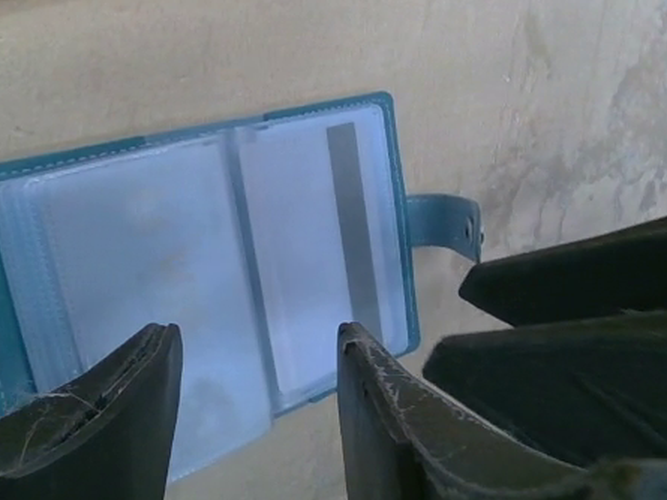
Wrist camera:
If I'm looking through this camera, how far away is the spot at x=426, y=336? Approximately 27.6 centimeters.
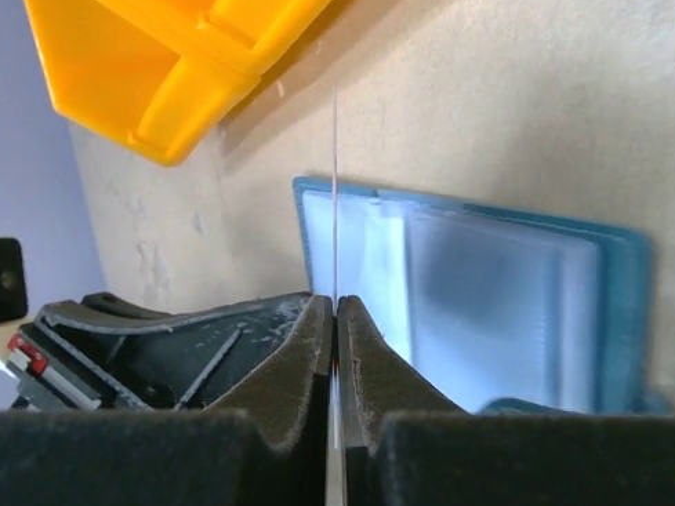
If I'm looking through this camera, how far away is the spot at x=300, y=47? Approximately 24.6 centimeters.
